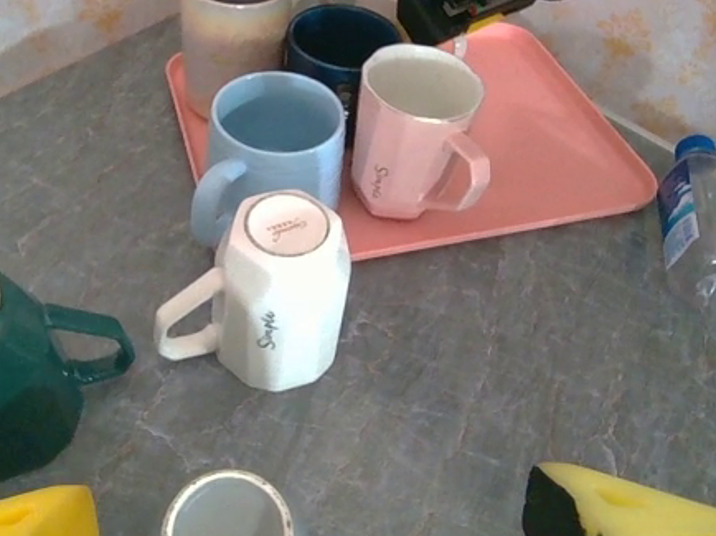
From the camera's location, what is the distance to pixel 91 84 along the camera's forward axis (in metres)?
0.56

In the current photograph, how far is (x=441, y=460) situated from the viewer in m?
0.40

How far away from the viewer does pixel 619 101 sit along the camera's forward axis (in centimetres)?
71.8

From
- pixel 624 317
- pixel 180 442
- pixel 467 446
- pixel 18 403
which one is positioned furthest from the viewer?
pixel 624 317

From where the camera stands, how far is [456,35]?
47.3 cm

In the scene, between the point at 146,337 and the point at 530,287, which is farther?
the point at 530,287

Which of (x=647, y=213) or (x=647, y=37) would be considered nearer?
(x=647, y=213)

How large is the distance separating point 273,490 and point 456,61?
0.32m

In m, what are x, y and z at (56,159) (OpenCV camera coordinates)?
(-0.241, -0.087, 0.499)

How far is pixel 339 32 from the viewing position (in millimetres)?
535

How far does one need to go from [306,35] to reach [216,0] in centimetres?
7.6

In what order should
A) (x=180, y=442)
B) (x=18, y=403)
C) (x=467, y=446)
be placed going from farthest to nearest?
(x=467, y=446), (x=180, y=442), (x=18, y=403)

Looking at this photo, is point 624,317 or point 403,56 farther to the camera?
point 624,317

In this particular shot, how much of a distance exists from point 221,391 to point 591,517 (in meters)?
0.35

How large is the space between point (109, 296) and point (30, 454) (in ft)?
0.40

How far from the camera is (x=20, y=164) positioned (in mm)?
490

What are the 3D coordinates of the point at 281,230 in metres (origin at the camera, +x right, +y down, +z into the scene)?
(-0.042, -0.020, 0.347)

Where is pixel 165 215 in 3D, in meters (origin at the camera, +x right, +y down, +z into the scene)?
(-0.146, -0.040, 0.481)

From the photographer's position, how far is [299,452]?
0.39 meters

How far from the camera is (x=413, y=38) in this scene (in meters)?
0.50

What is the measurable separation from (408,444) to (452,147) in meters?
0.19

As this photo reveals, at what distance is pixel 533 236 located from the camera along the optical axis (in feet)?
1.73
